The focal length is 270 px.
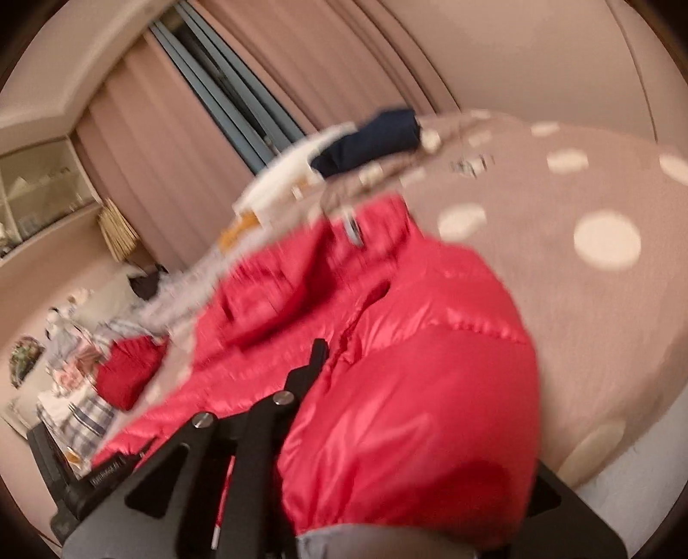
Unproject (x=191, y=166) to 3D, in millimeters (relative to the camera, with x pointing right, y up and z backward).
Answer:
(-943, 709, -1330)

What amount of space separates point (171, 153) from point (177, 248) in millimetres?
658

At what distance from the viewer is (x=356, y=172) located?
2.183 feet

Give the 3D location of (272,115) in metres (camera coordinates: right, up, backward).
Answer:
(-0.395, 0.909, -1.212)

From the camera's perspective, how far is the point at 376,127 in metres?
0.637

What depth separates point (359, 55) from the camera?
106.7 centimetres

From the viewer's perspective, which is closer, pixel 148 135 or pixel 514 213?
pixel 514 213

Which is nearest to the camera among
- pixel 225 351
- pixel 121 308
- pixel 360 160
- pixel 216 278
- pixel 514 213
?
pixel 514 213

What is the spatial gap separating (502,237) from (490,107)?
1233mm

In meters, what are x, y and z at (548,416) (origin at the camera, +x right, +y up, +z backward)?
(0.114, -0.075, -0.099)

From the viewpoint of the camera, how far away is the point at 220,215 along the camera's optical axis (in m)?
1.496

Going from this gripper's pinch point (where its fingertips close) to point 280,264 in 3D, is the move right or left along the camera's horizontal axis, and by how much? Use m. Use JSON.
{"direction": "left", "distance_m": 0.079}

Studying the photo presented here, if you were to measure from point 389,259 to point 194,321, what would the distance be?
0.738 metres

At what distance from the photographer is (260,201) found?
0.854m

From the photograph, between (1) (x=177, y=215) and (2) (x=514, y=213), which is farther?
(1) (x=177, y=215)

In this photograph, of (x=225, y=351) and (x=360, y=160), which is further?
(x=360, y=160)

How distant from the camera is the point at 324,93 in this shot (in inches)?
46.29

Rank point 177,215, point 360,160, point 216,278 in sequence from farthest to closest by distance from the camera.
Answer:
point 177,215
point 216,278
point 360,160

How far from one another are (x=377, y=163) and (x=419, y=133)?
149 mm

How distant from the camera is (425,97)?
120.6 centimetres

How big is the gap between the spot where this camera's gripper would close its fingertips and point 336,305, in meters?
0.147

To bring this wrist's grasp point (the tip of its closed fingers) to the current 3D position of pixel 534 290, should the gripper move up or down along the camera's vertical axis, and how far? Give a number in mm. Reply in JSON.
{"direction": "up", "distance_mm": 29}

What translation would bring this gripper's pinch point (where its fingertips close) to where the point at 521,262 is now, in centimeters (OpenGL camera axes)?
(15.1, 5.2, -6.0)

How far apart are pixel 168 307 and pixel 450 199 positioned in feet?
3.687

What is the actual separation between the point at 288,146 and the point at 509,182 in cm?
130.3

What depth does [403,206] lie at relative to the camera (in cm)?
33.3

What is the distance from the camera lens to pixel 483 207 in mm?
285
